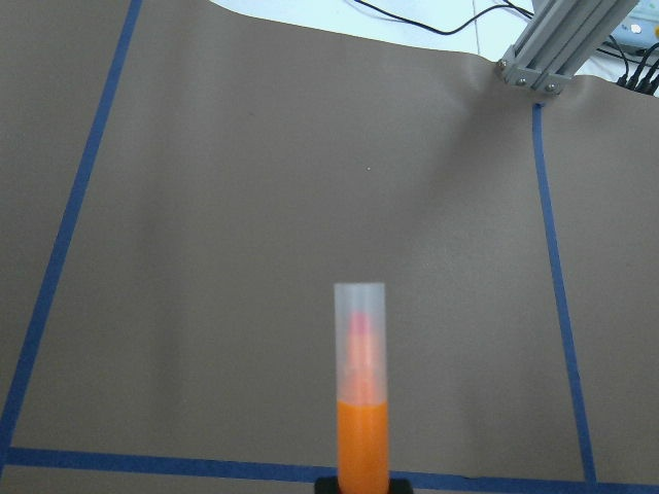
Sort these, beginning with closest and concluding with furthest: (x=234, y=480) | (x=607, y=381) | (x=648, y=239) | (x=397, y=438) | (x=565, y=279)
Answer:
(x=234, y=480) → (x=397, y=438) → (x=607, y=381) → (x=565, y=279) → (x=648, y=239)

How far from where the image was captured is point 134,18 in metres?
0.438

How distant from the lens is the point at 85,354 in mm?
323

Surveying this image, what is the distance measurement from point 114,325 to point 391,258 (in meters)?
0.214

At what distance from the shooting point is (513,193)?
0.441m

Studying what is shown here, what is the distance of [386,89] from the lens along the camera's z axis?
46.1 cm

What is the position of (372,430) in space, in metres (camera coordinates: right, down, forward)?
(0.013, 0.053, 0.140)

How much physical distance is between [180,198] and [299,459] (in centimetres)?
21.5

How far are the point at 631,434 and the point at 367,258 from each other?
24.9 cm

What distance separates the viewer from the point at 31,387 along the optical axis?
309 mm

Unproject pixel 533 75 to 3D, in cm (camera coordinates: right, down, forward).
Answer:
(20.3, -17.3, 47.5)

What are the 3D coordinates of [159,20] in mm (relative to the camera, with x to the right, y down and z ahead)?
(-158, -212, 441)

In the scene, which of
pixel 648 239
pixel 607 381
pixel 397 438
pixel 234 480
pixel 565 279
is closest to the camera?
pixel 234 480

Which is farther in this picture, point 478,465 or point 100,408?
point 478,465

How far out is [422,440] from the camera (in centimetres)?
34.1

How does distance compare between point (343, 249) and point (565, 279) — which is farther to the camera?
point (565, 279)

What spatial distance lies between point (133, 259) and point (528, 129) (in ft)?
1.265

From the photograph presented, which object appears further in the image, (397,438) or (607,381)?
(607,381)

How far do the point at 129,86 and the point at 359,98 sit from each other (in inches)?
8.06

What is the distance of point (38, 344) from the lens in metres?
0.319

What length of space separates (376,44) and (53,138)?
1.015ft

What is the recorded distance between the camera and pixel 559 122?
486 mm

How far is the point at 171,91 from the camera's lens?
416 mm
